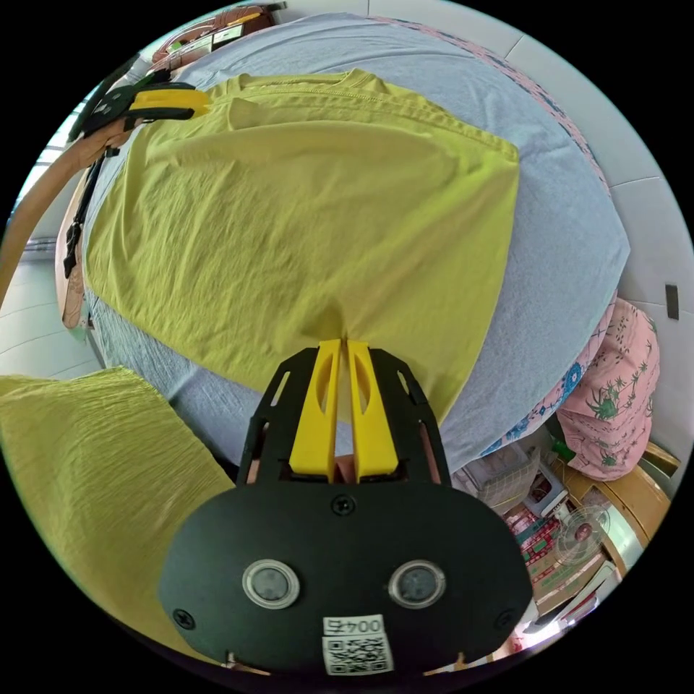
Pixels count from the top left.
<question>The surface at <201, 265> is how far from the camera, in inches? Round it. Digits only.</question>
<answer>6</answer>
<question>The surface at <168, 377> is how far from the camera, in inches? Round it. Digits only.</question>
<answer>7</answer>
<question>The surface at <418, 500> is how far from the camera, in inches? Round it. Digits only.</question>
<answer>2</answer>
